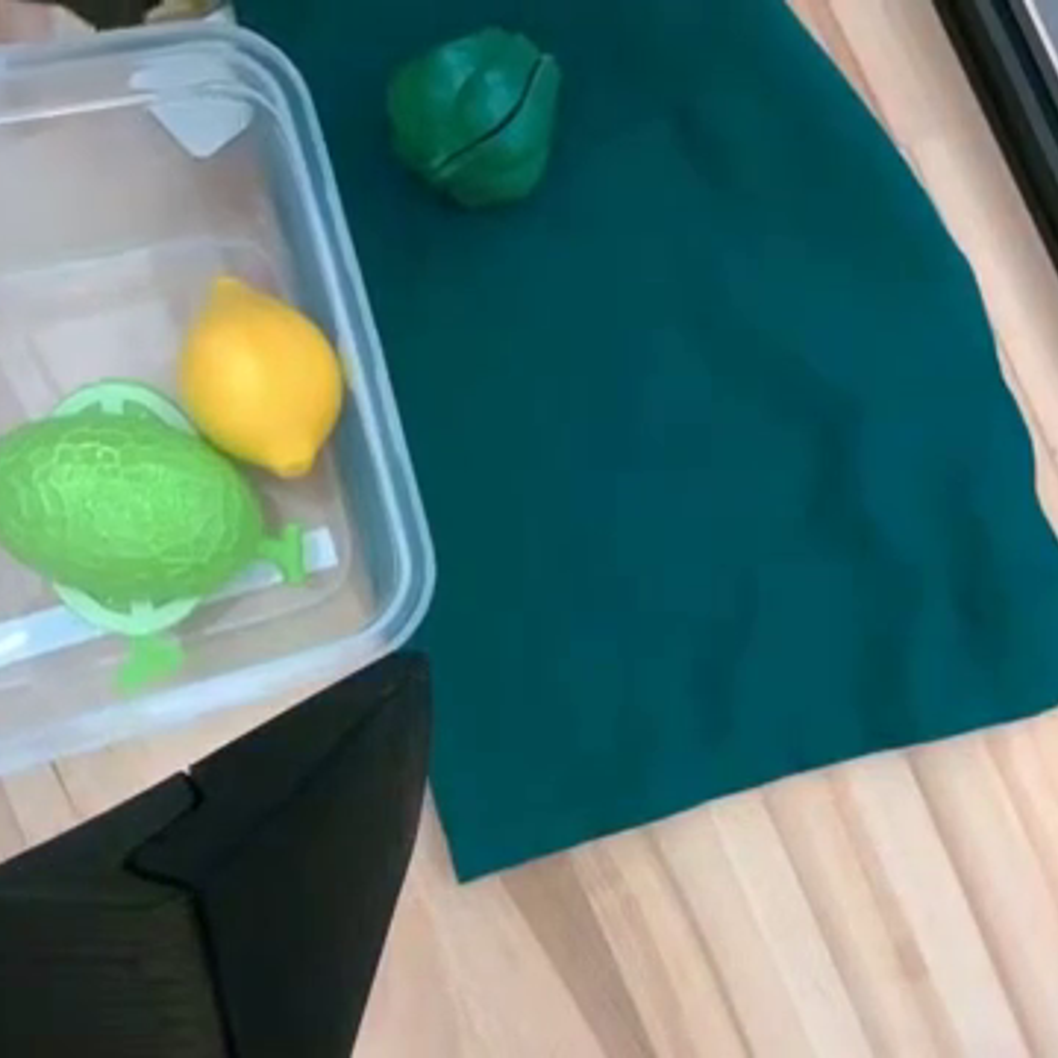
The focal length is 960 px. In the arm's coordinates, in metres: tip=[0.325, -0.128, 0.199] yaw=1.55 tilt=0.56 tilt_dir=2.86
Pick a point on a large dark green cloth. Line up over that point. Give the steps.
Large dark green cloth: at (695, 415)
Where the gripper would land: (587, 703)
Offset right in the image ≈ 0.034 m
Offset up in the image ≈ 0.095 m
Image right, in the arm's axes = (cos(yaw), sin(yaw)) = (cos(1.55), sin(1.55)) = (0.021, 1.000)
Image up, in the arm's axes = (-sin(yaw), cos(yaw)) = (-1.000, 0.021)
Move = offset right * image right + offset up * image up = 0.034 * (0.021, 1.000) + 0.095 * (-1.000, 0.021) = (-0.094, 0.036) m
Target = tip + move = (0.325, -0.128) + (-0.094, 0.036) = (0.231, -0.092) m
Distance to move = sqrt((-0.094)^2 + 0.036^2) = 0.101 m
Lined up to begin with (within 0.02 m)? 0.101 >= 0.02, so no
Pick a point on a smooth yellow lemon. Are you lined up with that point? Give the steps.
Smooth yellow lemon: at (268, 377)
Where the gripper would land: (587, 703)
Offset right in the image ≈ -0.093 m
Offset up in the image ≈ 0.087 m
Image right, in the arm's axes = (cos(yaw), sin(yaw)) = (cos(1.55), sin(1.55)) = (0.021, 1.000)
Image up, in the arm's axes = (-sin(yaw), cos(yaw)) = (-1.000, 0.021)
Move = offset right * image right + offset up * image up = -0.093 * (0.021, 1.000) + 0.087 * (-1.000, 0.021) = (-0.089, -0.091) m
Target = tip + move = (0.325, -0.128) + (-0.089, -0.091) = (0.236, -0.219) m
Distance to move = sqrt((-0.089)^2 + (-0.091)^2) = 0.127 m
Lined up (within 0.02 m)? 0.127 >= 0.02, so no
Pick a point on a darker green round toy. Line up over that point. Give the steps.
Darker green round toy: at (474, 121)
Where the gripper would land: (587, 703)
Offset right in the image ≈ -0.041 m
Offset up in the image ≈ 0.168 m
Image right, in the arm's axes = (cos(yaw), sin(yaw)) = (cos(1.55), sin(1.55)) = (0.021, 1.000)
Image up, in the arm's axes = (-sin(yaw), cos(yaw)) = (-1.000, 0.021)
Move = offset right * image right + offset up * image up = -0.041 * (0.021, 1.000) + 0.168 * (-1.000, 0.021) = (-0.169, -0.037) m
Target = tip + move = (0.325, -0.128) + (-0.169, -0.037) = (0.156, -0.165) m
Distance to move = sqrt((-0.169)^2 + (-0.037)^2) = 0.173 m
Lined up to begin with (within 0.02 m)? 0.173 >= 0.02, so no
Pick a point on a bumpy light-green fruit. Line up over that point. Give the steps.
Bumpy light-green fruit: at (116, 501)
Where the gripper would land: (587, 703)
Offset right in the image ≈ -0.126 m
Offset up in the image ≈ 0.049 m
Image right, in the arm's axes = (cos(yaw), sin(yaw)) = (cos(1.55), sin(1.55)) = (0.021, 1.000)
Image up, in the arm's axes = (-sin(yaw), cos(yaw)) = (-1.000, 0.021)
Move = offset right * image right + offset up * image up = -0.126 * (0.021, 1.000) + 0.049 * (-1.000, 0.021) = (-0.052, -0.125) m
Target = tip + move = (0.325, -0.128) + (-0.052, -0.125) = (0.273, -0.253) m
Distance to move = sqrt((-0.052)^2 + (-0.125)^2) = 0.135 m
Lined up to begin with (within 0.02 m)? 0.135 >= 0.02, so no
